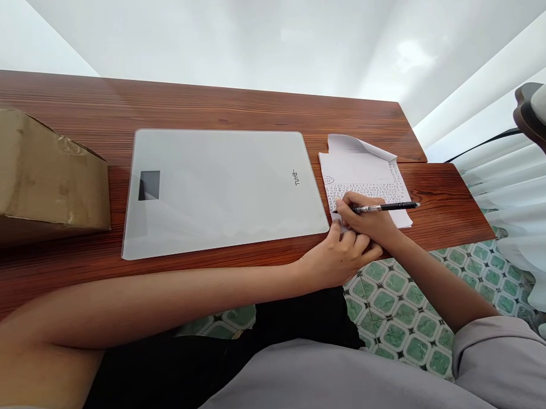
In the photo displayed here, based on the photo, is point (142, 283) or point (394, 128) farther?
point (394, 128)

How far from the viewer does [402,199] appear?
0.33m

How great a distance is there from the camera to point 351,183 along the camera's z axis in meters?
0.34

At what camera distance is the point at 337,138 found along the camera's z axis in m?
0.37

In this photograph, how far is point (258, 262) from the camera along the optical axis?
0.29 m

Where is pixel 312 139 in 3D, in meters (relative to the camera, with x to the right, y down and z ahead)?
(0.080, -0.173, 0.370)

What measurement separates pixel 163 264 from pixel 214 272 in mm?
83

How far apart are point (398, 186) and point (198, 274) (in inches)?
14.98

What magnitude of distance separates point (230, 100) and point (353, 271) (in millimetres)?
483

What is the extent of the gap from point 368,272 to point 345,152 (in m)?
0.69

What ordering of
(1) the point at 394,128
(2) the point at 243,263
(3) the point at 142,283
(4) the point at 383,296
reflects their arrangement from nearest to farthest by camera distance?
(3) the point at 142,283
(2) the point at 243,263
(1) the point at 394,128
(4) the point at 383,296

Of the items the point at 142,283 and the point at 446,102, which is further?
the point at 446,102

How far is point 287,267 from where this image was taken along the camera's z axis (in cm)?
24.1

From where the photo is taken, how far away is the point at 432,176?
0.35m

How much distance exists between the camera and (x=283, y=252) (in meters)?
0.29

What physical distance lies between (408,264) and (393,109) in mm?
509

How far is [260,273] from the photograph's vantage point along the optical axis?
0.24 metres

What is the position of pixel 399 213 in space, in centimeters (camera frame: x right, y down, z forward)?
(23.3, 2.2, 30.7)

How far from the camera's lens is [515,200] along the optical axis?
59.5 centimetres

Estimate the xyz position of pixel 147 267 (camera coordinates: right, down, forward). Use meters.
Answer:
(-0.150, 0.104, 0.282)

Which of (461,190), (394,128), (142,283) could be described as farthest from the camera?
(394,128)

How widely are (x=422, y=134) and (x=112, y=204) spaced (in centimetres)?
71.7
